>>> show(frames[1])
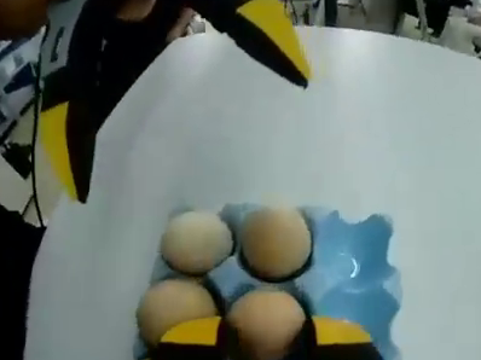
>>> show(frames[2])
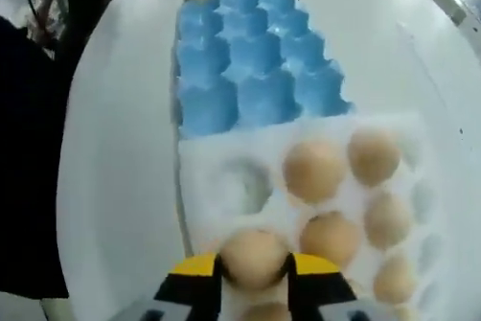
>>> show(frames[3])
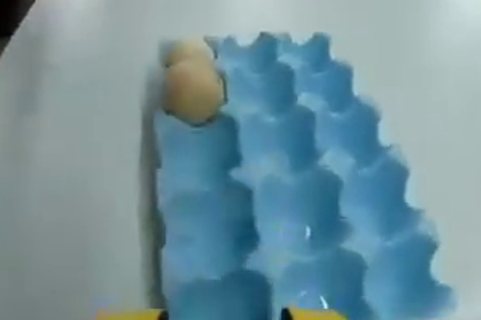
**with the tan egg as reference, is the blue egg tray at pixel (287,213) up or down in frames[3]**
down

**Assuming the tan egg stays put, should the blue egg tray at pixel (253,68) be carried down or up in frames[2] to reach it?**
down

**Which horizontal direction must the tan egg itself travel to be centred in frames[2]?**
left

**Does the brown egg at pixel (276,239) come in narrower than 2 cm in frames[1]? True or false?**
False

